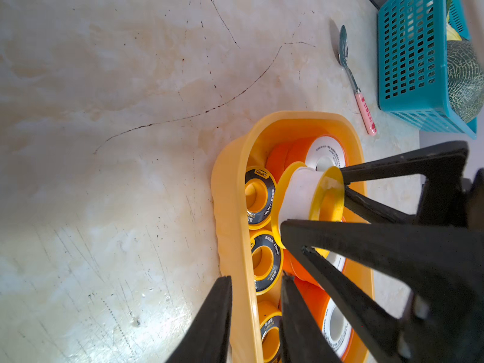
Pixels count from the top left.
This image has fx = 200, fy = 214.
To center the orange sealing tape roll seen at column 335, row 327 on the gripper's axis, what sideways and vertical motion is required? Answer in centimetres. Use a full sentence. In the gripper frame, pointing the fingers straight at the orange sealing tape roll seen at column 335, row 327 calls for a shift of 8.5 cm right and 13.5 cm down.
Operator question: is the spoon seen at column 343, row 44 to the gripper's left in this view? no
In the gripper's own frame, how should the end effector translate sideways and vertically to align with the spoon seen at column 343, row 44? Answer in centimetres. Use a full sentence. In the gripper's own frame, pointing the fingers straight at the spoon seen at column 343, row 44 calls for a shift of 13.7 cm right and 11.4 cm up.
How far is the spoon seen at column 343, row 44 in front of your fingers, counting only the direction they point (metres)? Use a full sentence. Moving straight along its axis, the tool tip reaches the level of the spoon seen at column 343, row 44 after 0.288 m.
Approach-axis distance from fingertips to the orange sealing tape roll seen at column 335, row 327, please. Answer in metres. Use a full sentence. Along the tool axis, the orange sealing tape roll seen at column 335, row 327 sits beyond the tool tip by 0.057 m.
